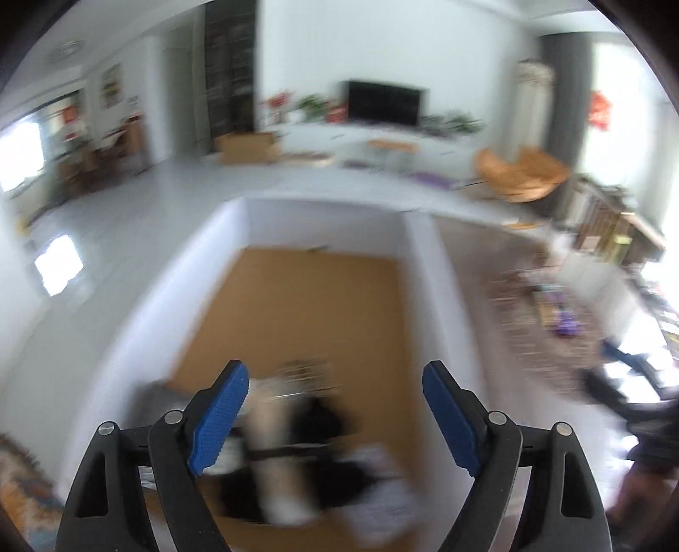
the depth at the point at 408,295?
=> Roughly 38.7 cm.
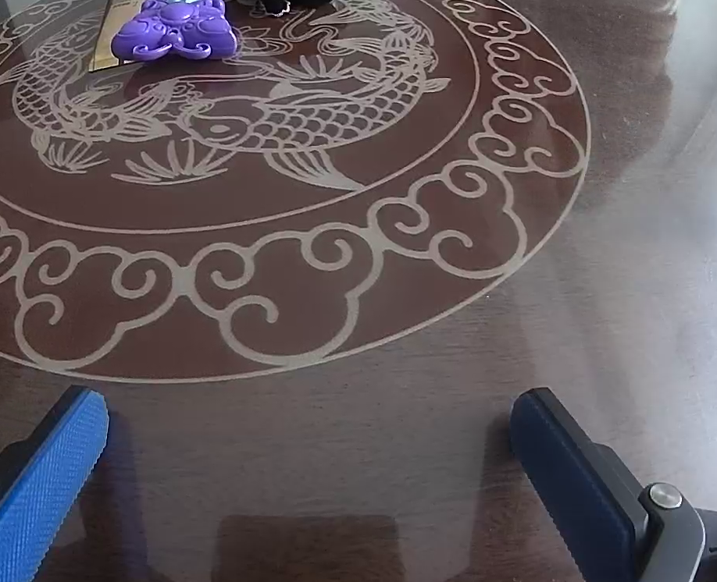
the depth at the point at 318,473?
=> Roughly 11.2 cm.
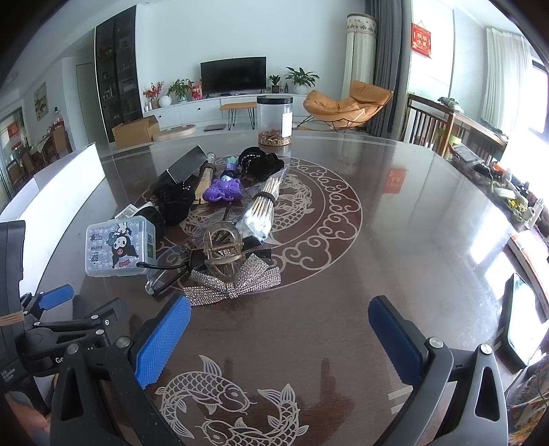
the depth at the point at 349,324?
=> Roughly 17.2 cm.
